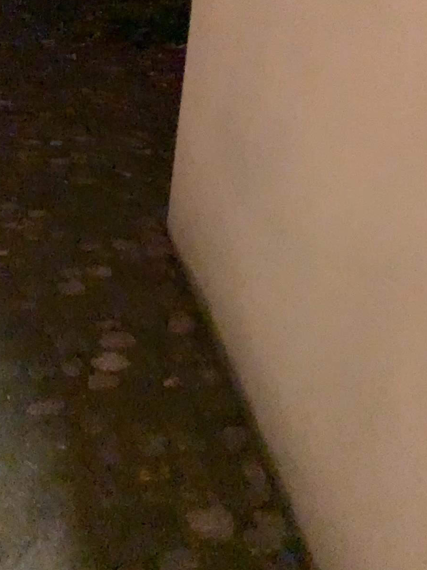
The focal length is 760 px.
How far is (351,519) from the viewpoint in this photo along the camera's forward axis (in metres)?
1.33

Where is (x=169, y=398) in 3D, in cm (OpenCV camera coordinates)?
(-11, 28, 190)

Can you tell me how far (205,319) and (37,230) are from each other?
710 mm

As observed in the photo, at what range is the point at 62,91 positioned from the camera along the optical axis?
380 centimetres

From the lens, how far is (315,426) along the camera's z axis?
1.45 metres

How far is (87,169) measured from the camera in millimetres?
3003

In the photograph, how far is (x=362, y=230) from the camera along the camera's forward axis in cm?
123

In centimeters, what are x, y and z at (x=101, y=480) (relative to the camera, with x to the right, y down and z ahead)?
(-24, 41, 163)

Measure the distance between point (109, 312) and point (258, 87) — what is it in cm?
81

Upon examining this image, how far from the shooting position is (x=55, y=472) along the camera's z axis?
1.63 metres

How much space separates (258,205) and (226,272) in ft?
0.97

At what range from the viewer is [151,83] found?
13.6 feet

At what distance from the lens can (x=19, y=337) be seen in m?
2.00

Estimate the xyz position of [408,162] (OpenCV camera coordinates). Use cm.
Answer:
(28, -18, 109)

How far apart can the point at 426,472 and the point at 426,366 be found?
152 millimetres

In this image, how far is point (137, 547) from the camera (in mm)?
1502

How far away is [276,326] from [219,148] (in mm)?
579
